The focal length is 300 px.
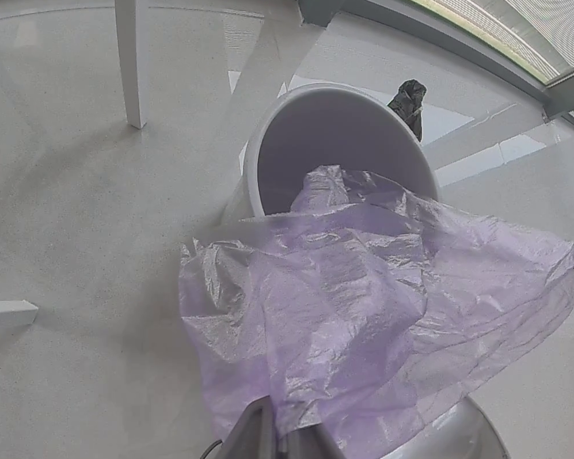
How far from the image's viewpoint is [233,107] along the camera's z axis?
19.84 inches

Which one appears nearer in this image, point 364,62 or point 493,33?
point 364,62

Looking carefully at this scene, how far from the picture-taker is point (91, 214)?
377mm

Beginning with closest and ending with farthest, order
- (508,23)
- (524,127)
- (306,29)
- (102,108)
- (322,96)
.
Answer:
(322,96)
(102,108)
(306,29)
(508,23)
(524,127)

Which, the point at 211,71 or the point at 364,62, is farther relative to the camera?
the point at 364,62

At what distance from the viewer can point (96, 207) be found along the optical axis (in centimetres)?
38.2

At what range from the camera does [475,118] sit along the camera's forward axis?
0.840 metres

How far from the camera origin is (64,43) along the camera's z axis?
0.398m

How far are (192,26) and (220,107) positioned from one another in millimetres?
197

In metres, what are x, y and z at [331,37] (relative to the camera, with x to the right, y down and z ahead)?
(0.109, -0.458, 0.643)

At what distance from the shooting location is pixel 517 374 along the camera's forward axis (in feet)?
2.240

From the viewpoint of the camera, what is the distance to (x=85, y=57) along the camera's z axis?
41.1 cm

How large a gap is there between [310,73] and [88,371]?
66.4 cm

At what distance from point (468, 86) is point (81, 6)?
109.8 cm

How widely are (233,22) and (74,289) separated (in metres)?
0.573

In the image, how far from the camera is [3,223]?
1.048 feet

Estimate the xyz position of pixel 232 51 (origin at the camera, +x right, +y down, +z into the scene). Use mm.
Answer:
(-103, -346, 527)

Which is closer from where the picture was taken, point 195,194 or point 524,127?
point 195,194

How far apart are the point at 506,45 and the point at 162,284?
1.402 m

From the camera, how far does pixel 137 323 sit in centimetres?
37.3

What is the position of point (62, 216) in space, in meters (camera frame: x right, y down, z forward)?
(-0.317, -0.022, 0.359)

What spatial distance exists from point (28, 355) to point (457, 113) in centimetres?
111.8

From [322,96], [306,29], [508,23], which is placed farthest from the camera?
[508,23]
